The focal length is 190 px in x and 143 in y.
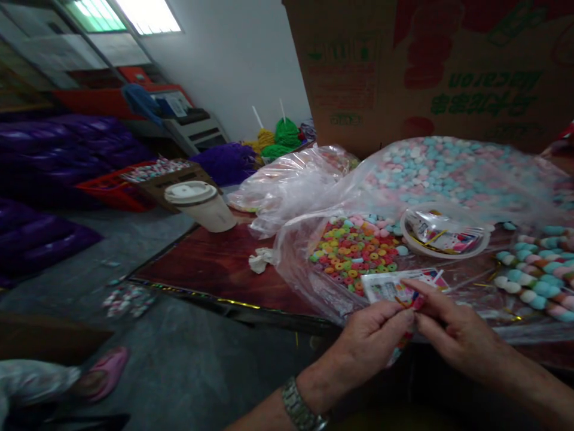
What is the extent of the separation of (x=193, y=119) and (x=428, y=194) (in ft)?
8.140

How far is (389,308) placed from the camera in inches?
7.91

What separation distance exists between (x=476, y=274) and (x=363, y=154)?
583mm

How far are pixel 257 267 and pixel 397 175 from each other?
428 millimetres

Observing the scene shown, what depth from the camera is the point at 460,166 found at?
37.8 centimetres

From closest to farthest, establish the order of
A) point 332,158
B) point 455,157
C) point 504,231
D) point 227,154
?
point 504,231
point 455,157
point 332,158
point 227,154

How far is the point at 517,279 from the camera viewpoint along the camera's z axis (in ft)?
0.703

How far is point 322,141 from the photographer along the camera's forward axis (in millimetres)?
676

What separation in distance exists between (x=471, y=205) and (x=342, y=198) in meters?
0.334

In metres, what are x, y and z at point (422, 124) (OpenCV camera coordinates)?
(0.383, -0.357, 0.468)

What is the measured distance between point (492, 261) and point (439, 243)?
0.115 meters

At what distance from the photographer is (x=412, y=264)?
0.322 metres

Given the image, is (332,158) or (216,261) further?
(332,158)

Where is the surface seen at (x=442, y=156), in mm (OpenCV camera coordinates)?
(402, -211, 411)

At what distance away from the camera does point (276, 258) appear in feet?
1.039

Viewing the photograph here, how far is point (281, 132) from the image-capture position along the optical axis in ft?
6.231

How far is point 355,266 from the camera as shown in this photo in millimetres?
345

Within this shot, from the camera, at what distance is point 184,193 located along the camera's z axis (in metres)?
0.468

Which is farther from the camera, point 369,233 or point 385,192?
point 385,192

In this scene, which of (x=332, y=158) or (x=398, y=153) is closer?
(x=398, y=153)

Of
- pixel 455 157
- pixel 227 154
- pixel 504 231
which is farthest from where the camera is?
pixel 227 154

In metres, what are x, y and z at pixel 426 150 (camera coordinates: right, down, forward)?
(0.362, -0.232, 0.427)

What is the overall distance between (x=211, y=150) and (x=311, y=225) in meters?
2.288
